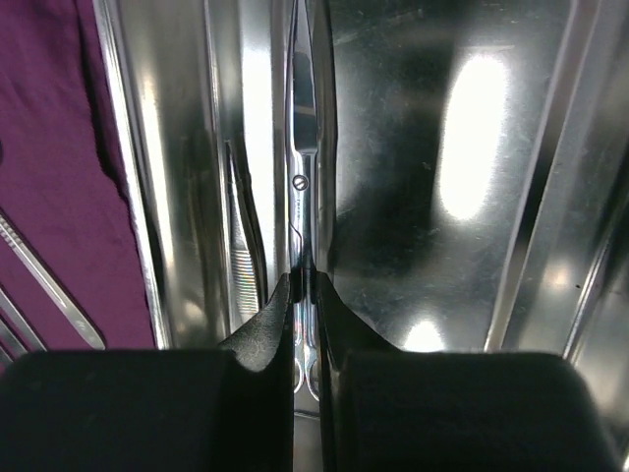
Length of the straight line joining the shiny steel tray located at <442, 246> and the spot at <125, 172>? The vector from the shiny steel tray located at <442, 246> to the spot at <125, 172> has a length of 0.13 meters.
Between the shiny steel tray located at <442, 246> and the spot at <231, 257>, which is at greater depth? Comparing the shiny steel tray located at <442, 246> with the spot at <231, 257>, the object at greater depth is the spot at <231, 257>.
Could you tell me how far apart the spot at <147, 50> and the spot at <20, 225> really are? The vector from the spot at <147, 50> to the spot at <20, 225> has a length of 0.12 meters.
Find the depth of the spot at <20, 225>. The picture puts the spot at <20, 225> at a depth of 0.19 meters.
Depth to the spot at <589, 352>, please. The estimated depth of the spot at <589, 352> from the camera is 0.14 meters.
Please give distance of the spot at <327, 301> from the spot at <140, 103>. In the real scene, the spot at <327, 301> and the spot at <140, 103> are separated by 0.10 meters, point to point.
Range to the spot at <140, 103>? The z-distance from the camera to the spot at <140, 103> is 0.14 meters.
